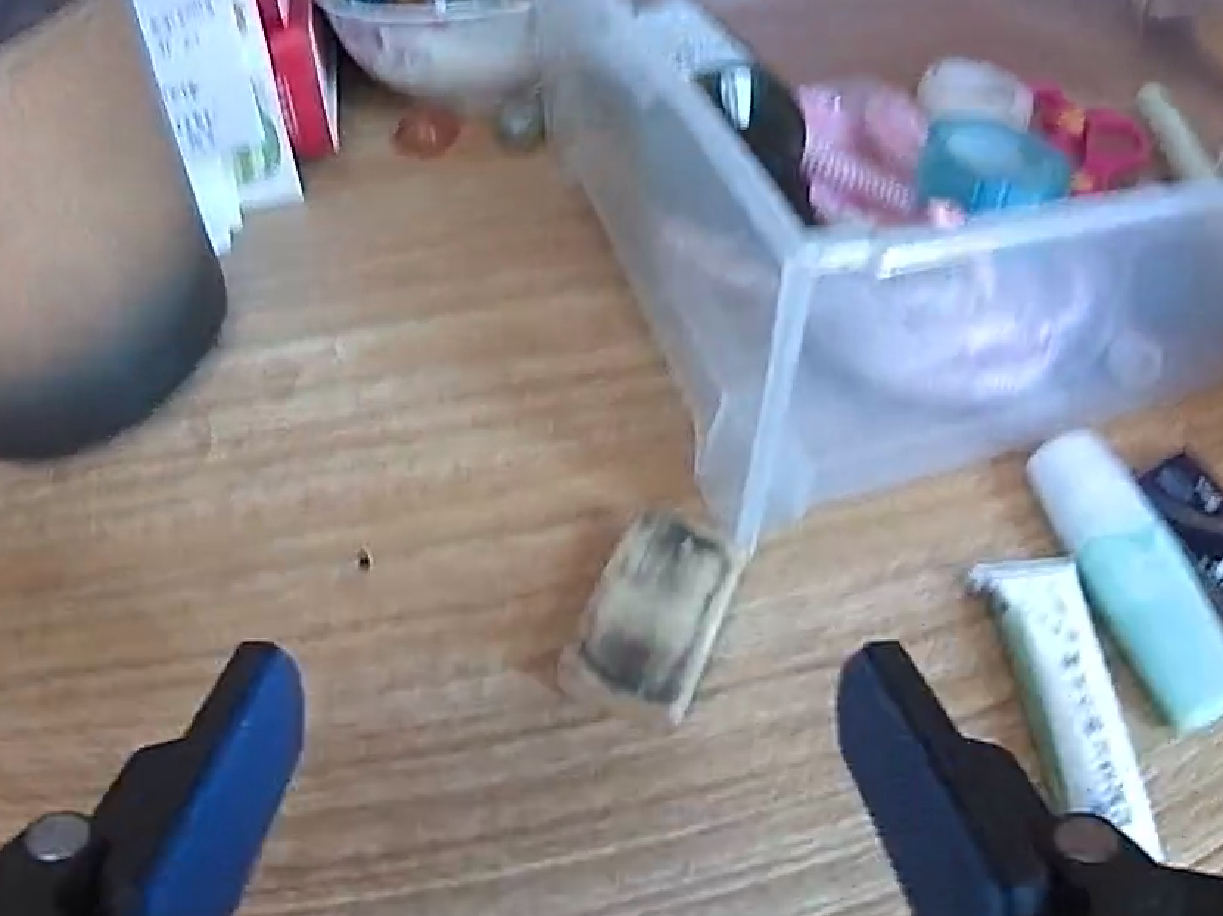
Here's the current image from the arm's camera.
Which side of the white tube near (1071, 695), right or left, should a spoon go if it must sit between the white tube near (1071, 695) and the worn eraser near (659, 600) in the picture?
left
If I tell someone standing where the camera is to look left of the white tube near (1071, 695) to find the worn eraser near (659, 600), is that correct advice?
yes
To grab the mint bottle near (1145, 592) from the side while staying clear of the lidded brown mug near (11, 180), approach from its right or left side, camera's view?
right
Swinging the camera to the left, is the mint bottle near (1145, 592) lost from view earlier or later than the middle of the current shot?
earlier
